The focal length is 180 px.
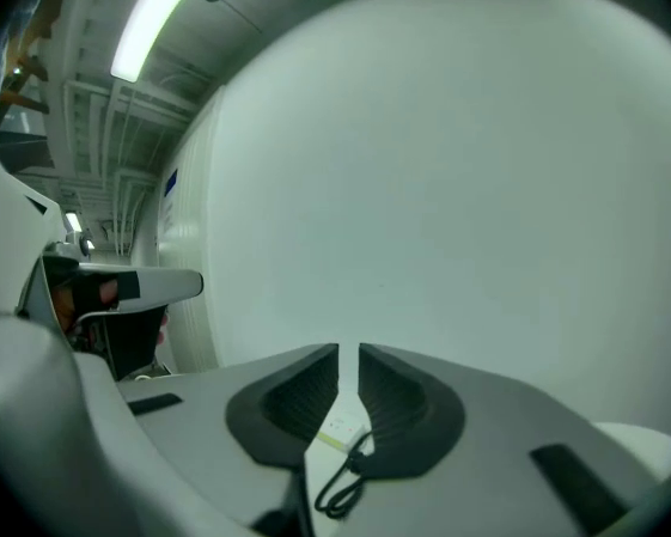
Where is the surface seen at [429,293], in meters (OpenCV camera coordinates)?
(0.151, 0.042, 0.268)

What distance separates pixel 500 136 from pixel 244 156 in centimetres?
63.6

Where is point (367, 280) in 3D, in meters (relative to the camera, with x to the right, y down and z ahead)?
(0.057, 0.022, 0.317)

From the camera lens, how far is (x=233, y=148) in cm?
49.8

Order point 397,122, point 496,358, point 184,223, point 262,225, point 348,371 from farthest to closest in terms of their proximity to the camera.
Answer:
point 184,223 > point 262,225 > point 348,371 > point 397,122 > point 496,358

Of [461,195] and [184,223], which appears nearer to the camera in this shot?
[461,195]

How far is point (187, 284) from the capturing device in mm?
133

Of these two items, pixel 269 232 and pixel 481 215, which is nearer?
pixel 481 215

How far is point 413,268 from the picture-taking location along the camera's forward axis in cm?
27.8

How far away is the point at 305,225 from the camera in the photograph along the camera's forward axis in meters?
0.371

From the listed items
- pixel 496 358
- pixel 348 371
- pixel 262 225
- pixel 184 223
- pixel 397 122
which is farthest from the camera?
pixel 184 223

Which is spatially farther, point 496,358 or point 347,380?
point 347,380

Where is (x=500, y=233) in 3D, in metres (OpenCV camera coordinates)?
(0.249, -0.049, 0.208)

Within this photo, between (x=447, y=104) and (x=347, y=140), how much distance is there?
0.207m

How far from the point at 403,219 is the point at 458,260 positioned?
4.33 inches

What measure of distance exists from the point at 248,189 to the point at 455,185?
499 mm

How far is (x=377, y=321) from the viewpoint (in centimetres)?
31.4

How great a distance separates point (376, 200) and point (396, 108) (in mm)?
196

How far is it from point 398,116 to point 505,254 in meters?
0.306

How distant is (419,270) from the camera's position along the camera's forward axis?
0.274 m

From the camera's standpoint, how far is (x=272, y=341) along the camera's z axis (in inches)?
17.45

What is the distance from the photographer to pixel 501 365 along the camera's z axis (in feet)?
0.695

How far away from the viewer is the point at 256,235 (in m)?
0.445
